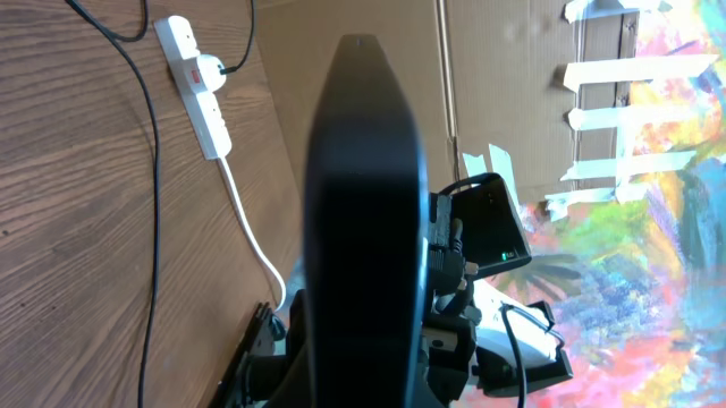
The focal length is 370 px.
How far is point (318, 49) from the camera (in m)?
0.868
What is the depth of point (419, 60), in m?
0.862
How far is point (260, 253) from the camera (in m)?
0.705
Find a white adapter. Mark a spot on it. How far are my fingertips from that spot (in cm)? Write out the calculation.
Where the fingertips would meet: at (360, 335), depth ≈ 9.5 cm
White adapter: at (195, 67), depth ≈ 50.2 cm
Ahead = object depth - fingertip depth = 50.2 - 9.5 = 40.7 cm
Right of the fingertips ≈ -22.9 cm
Down from the fingertips ≈ -22.2 cm
Straight-line distance = √(ahead² + right² + down²) = √(40.7² + (-22.9)² + (-22.2)²) = 51.7 cm
